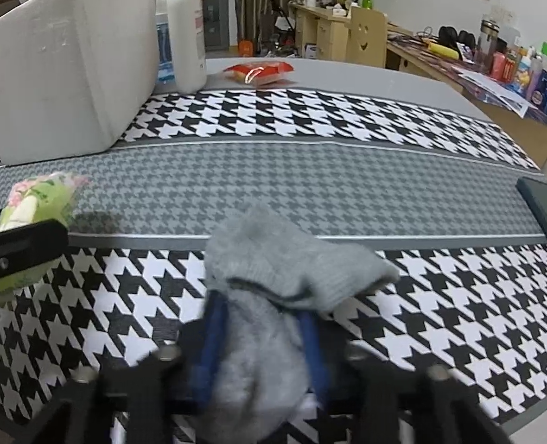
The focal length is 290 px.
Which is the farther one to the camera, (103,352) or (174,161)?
(174,161)

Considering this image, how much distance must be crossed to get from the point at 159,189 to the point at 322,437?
0.174 m

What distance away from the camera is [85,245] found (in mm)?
147

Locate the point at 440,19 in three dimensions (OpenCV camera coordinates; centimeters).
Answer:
(93.9, -111.9, 106.2)

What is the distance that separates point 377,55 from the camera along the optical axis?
843 millimetres

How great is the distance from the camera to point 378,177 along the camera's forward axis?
20.3cm

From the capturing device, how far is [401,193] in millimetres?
192

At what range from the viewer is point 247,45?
2.777 metres

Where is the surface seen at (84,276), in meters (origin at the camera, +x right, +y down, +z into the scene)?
(-0.106, 0.030, 0.132)

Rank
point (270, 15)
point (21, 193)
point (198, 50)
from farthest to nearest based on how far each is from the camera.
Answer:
1. point (270, 15)
2. point (198, 50)
3. point (21, 193)

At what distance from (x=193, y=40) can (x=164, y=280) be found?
0.267m

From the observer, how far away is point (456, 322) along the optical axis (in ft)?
0.401

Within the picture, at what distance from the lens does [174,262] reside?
0.472 feet

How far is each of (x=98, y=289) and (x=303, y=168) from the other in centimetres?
15.7

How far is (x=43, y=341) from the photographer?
0.333ft

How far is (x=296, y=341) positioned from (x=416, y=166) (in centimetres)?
18.5

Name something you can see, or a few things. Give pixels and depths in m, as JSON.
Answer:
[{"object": "white foam box", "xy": [66, 73], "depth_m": 0.154}, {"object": "pump bottle", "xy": [186, 27], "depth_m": 0.246}, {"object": "grey sock", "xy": [260, 319], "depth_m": 0.109}, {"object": "houndstooth cloth", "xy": [353, 124], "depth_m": 0.261}]

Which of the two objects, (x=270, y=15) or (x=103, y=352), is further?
(x=270, y=15)
